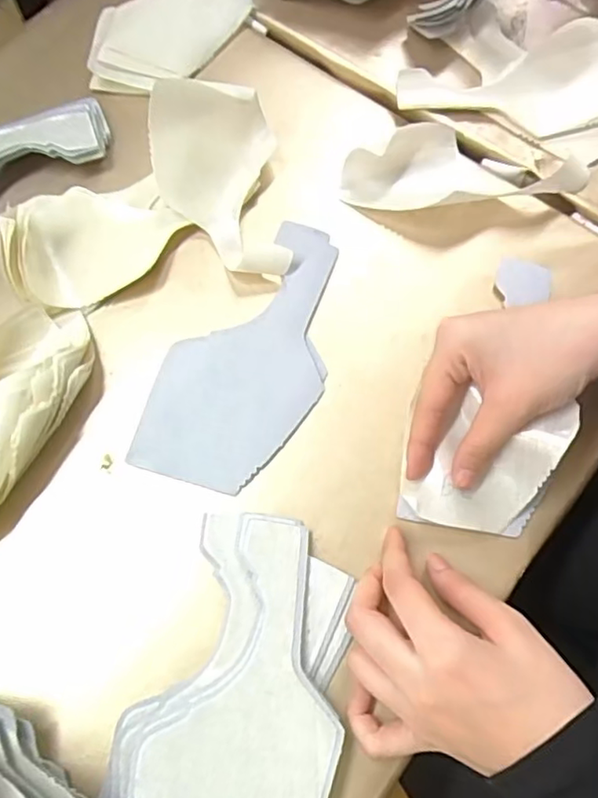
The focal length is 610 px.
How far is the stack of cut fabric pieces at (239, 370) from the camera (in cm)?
38.3
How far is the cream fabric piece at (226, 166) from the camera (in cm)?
39.5
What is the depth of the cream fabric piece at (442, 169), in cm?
42.6
